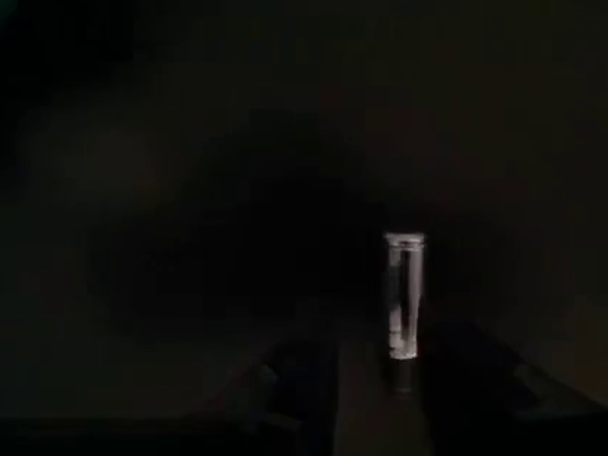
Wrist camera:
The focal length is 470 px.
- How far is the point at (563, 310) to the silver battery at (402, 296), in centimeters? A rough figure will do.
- 5 cm
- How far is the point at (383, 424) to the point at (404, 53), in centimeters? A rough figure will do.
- 10 cm
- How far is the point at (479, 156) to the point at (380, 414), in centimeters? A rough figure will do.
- 8 cm
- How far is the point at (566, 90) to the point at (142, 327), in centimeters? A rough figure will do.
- 13 cm
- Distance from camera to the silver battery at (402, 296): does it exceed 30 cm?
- nope
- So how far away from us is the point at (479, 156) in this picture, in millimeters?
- 128 mm
